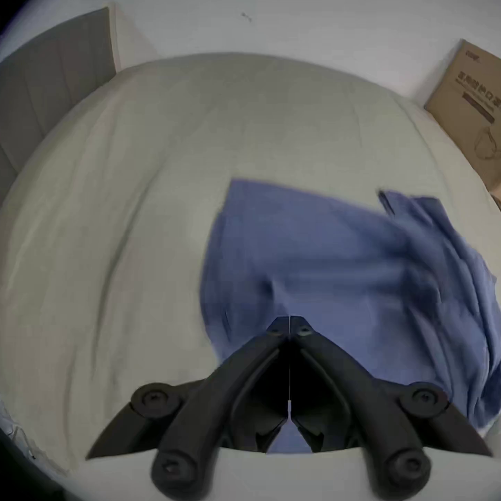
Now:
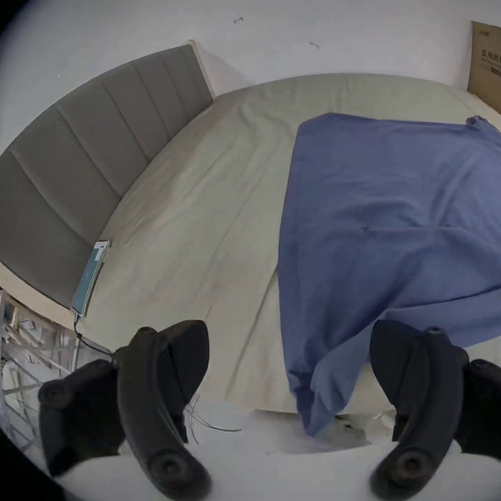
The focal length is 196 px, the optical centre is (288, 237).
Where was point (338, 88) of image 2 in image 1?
[239, 77]
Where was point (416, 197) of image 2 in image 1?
hidden
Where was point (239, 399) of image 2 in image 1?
out of view
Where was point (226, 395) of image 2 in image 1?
out of view
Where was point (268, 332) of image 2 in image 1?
out of view
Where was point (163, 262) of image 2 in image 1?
out of view
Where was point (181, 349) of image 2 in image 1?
on the gripper
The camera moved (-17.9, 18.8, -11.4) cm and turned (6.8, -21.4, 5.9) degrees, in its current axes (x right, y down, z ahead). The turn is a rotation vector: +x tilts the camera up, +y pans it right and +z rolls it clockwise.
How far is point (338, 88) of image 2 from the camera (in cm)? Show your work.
Match in image 1: (239, 77)
Lens distortion: too large to triangulate
Depth by eye ≈ 54.8 cm
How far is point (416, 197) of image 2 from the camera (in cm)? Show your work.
Match in image 1: hidden, so can't triangulate
Depth by eye ≈ 23.1 cm
